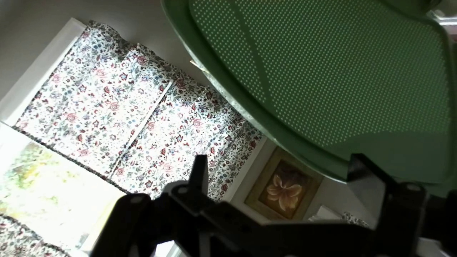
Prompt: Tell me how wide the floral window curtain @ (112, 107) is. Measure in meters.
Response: 0.708m

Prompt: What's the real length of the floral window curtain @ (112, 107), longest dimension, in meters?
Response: 1.117m

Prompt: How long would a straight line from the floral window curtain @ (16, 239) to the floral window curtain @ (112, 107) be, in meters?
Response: 0.771m

